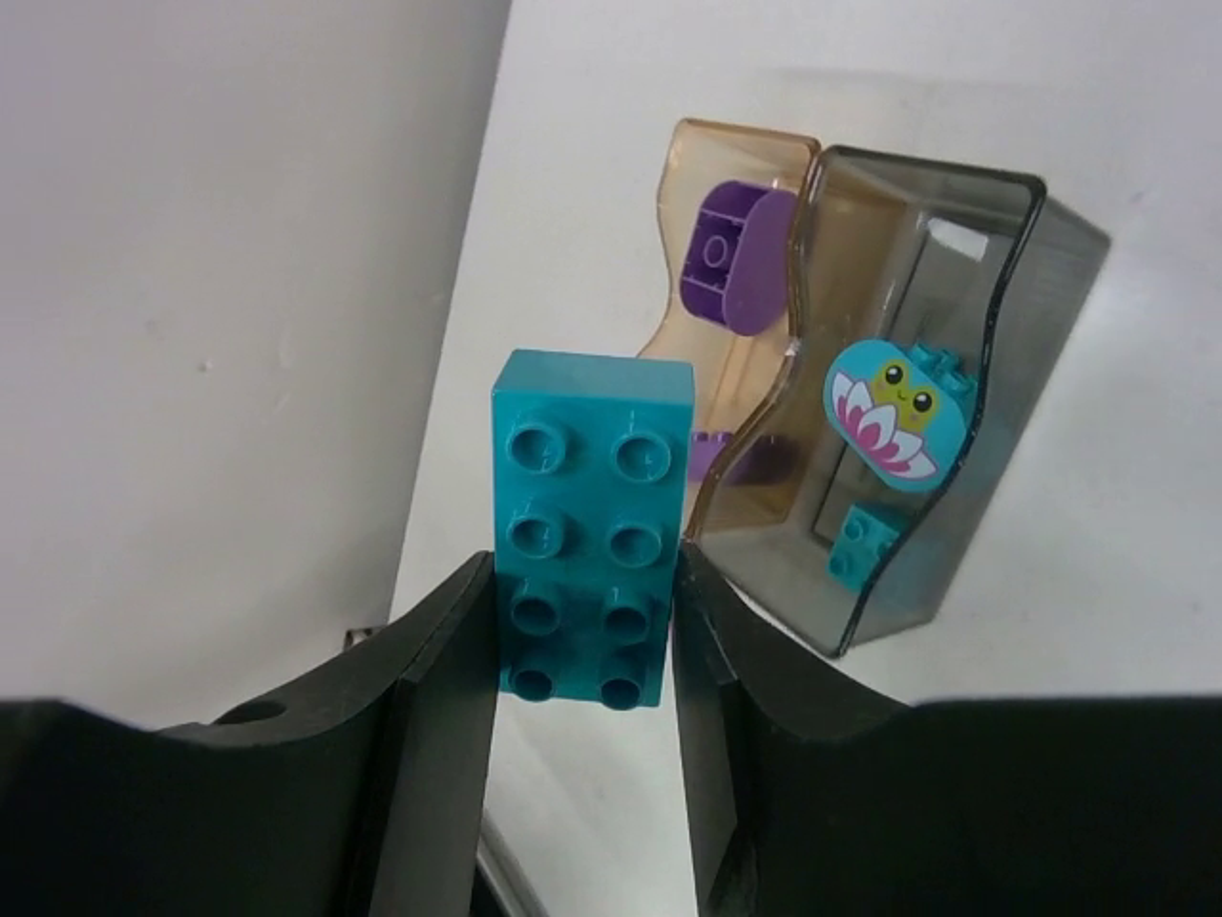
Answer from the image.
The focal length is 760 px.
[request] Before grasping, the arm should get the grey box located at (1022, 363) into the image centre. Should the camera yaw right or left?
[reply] right
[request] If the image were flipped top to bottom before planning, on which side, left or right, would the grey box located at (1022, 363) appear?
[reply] right
